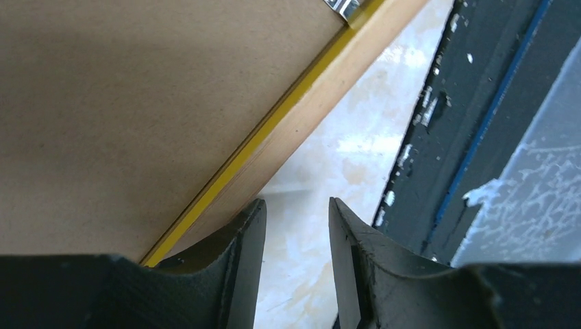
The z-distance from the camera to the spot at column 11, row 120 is 9 centimetres.
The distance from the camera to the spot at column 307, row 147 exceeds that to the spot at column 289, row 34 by 4 centimetres.
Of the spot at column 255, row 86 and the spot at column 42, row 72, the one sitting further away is the spot at column 255, row 86.
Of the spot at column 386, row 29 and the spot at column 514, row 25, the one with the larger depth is the spot at column 514, row 25.
